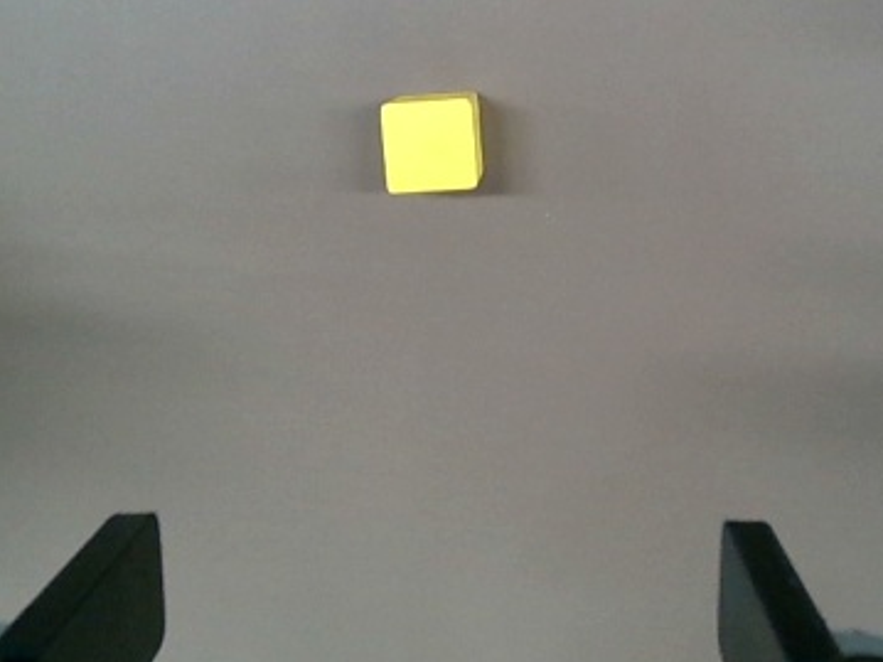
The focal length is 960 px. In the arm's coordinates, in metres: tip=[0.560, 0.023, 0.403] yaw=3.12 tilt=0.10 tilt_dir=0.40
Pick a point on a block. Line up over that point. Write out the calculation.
Block: at (434, 143)
Where the gripper would land: (550, 192)
Error right in the image ≈ -0.061 m
Error up in the image ≈ 0.034 m
Image right, in the arm's axes = (cos(yaw), sin(yaw)) = (cos(3.12), sin(3.12)) = (-1.000, 0.022)
Image up, in the arm's axes = (-sin(yaw), cos(yaw)) = (-0.022, -1.000)
Move = error right × image right + error up × image up = -0.061 × (-1.000, 0.022) + 0.034 × (-0.022, -1.000) = (0.060, -0.035) m
New position = tip + move = (0.560, 0.023) + (0.060, -0.035) = (0.620, -0.012) m
Length of the move = √(0.060² + (-0.035)²) = 0.069 m
Already lined up (within 0.02 m)? 0.069 ≥ 0.02, so no
